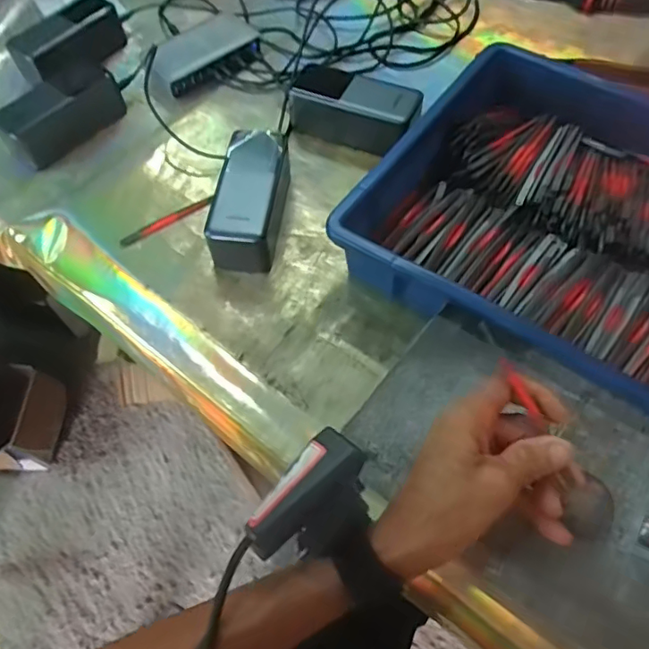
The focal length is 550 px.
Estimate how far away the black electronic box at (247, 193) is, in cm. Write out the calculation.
Endpoints: (264, 130), (233, 272)
Actual size ≈ 13.4 cm
Size in the image = sqrt((264 - 233)^2 + (272 - 130)^2) = 145 px
Distance = focal length * actual size / size in the image = 550 * 13.4 / 145 = 50.8 cm
